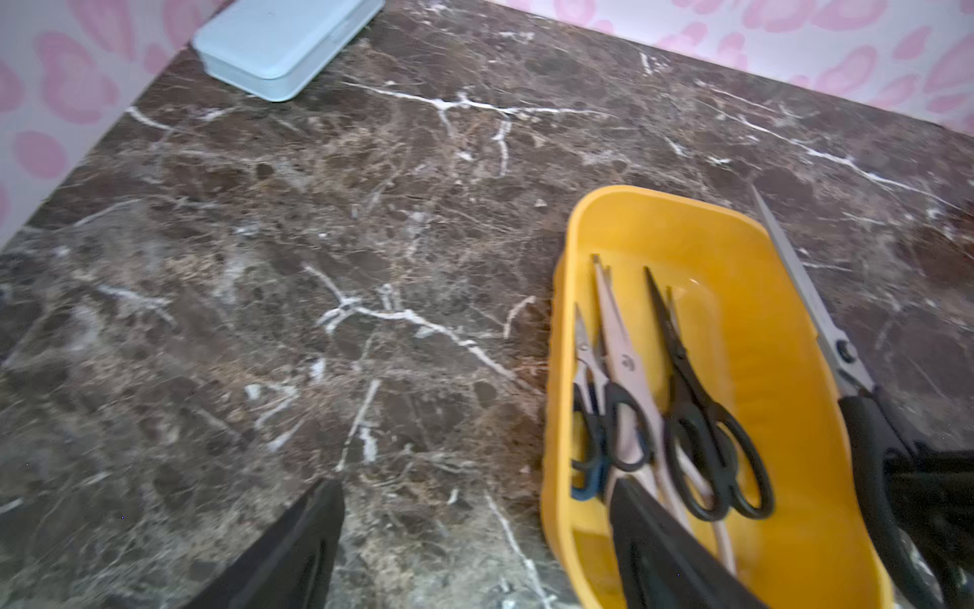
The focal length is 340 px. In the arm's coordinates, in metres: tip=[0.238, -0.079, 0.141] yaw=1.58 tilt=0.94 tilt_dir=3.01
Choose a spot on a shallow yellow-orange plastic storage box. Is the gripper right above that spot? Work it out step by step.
Shallow yellow-orange plastic storage box: pixel (806, 556)
Where the gripper would land: (437, 489)
Gap right in the picture: about 0.201 m
Gap up in the picture: about -0.033 m
Picture right, in the arm's axes = (cos(yaw), sin(yaw)) = (cos(1.58), sin(1.58)) = (-0.009, 1.000)
Picture up, in the arm's axes = (-sin(yaw), cos(yaw)) = (-1.000, -0.009)
Move = gap right * picture right + gap up * picture up = 0.201 * (-0.009, 1.000) + (-0.033) * (-1.000, -0.009) = (0.031, 0.201) m
Goal = tip + move = (0.238, -0.079) + (0.031, 0.201) = (0.269, 0.122) m
Distance to move = sqrt(0.031^2 + 0.201^2) = 0.203 m
Lined up (within 0.02 m)? 0.203 >= 0.02, so no
